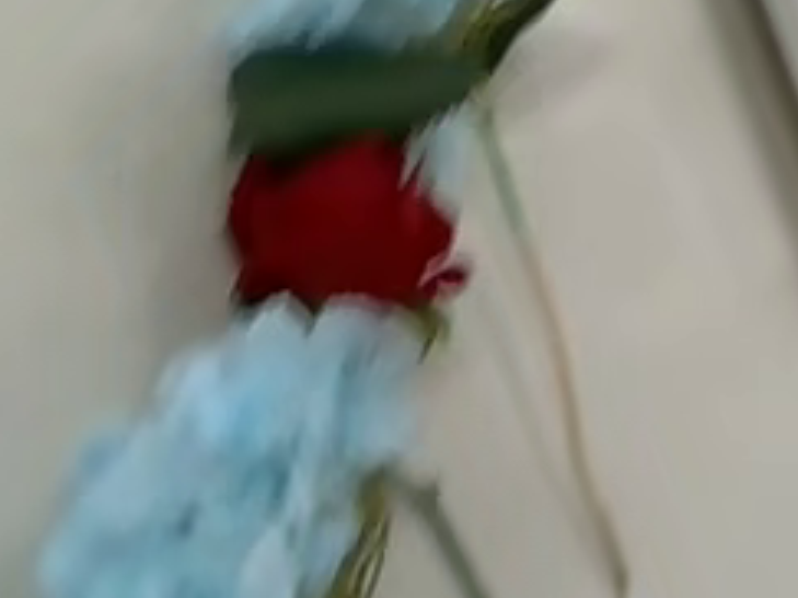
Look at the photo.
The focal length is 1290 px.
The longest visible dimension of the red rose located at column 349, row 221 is 78 mm.
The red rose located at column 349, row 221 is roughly 51 mm across.
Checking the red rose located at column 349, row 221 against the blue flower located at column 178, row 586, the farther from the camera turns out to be the red rose.
